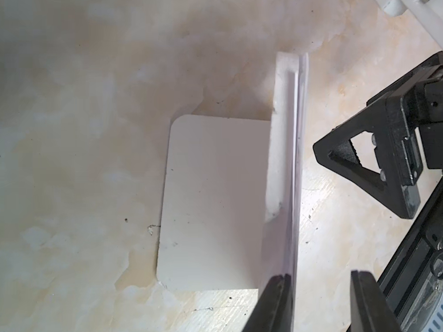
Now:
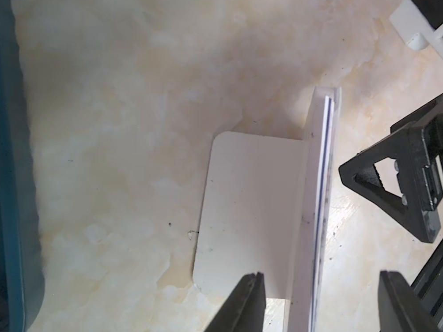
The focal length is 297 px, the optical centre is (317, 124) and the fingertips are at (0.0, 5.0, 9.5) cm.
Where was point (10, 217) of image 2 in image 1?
out of view
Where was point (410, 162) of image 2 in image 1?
[389, 135]
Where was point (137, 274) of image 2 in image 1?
[91, 277]
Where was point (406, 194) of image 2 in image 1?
[384, 169]
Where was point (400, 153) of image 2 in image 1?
[377, 126]
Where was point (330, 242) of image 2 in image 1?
[306, 226]
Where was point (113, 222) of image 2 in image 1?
[57, 222]
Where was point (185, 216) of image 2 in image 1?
[144, 210]
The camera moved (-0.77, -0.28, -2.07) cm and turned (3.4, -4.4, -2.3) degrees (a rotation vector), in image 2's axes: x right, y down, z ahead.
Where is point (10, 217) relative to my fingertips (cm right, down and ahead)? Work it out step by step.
In image 1: out of view, so can't triangulate
Depth by eye ≈ 19.0 cm
Right of the camera ≈ -19.7 cm
Down from the camera ≈ 5.6 cm
Offset = (right, down, depth) - fingertips = (-19.7, 5.6, 19.0) - (0.0, 5.0, 9.5) = (-19.7, 0.6, 9.5) cm
If I closed now, would that point be between the fingertips? no
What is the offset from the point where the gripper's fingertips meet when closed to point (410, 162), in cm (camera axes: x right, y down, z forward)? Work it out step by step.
In image 1: (389, 135)
Lens distortion: small
With the camera's turn undone = (389, 135) rotated by (-3.4, 4.4, 2.3) degrees = (413, 157)
Shift in y = 157 - 162 = -5 px, too small to triangulate
Depth by eye ≈ 17.4 cm
Right of the camera = (x - centre x) * depth / focal length = (410 - 317) * 17.4 / 297 = 5.4 cm
Down from the camera = (y - centre y) * depth / focal length = (162 - 124) * 17.4 / 297 = 2.2 cm
Offset = (right, down, depth) - fingertips = (5.4, 2.2, 17.4) - (0.0, 5.0, 9.5) = (5.4, -2.8, 7.9) cm
If I closed now, would that point be between the fingertips? no
